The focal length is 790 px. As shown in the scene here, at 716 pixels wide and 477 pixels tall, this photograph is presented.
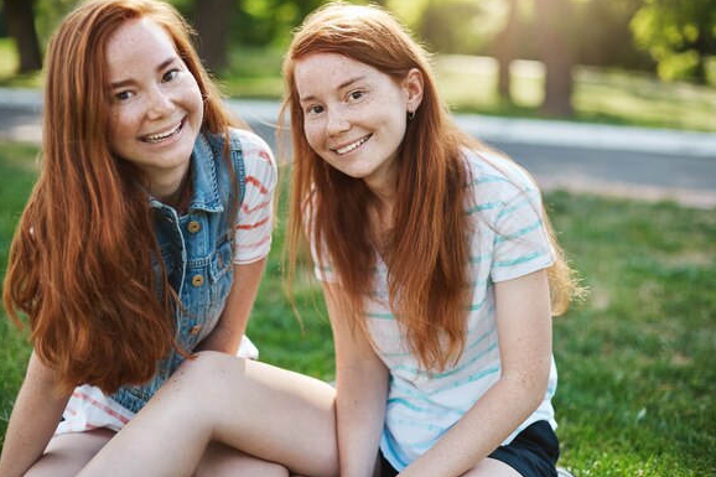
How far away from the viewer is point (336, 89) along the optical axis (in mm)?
2140

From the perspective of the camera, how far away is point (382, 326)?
2.33 metres

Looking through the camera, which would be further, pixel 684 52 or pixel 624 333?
pixel 684 52

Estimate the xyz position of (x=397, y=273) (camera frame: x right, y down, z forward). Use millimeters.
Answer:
(110, 98, 2225)

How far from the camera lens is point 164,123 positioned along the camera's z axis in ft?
7.06

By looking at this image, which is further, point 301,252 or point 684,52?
point 684,52

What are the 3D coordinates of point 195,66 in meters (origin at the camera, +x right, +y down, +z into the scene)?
(-0.48, -0.51, 2.35)

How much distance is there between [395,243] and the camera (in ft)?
7.38

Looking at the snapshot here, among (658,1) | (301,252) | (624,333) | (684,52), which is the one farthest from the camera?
(684,52)

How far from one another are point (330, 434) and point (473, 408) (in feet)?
1.53

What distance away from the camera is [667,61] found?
88.1ft

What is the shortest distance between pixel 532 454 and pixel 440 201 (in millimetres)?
762

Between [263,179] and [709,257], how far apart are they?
4.05m

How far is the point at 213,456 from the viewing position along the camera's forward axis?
7.34 ft

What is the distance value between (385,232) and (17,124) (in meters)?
10.2

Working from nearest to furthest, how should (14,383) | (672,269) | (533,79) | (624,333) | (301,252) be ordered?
(301,252) < (14,383) < (624,333) < (672,269) < (533,79)

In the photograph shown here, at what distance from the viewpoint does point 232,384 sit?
214cm

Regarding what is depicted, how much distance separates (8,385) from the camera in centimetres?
332

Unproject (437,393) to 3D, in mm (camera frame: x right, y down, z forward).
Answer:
(234, 453, 2312)

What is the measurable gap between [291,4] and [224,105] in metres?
29.4

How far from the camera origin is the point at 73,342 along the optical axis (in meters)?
2.08

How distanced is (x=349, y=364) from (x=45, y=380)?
2.84 ft

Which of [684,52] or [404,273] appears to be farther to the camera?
[684,52]
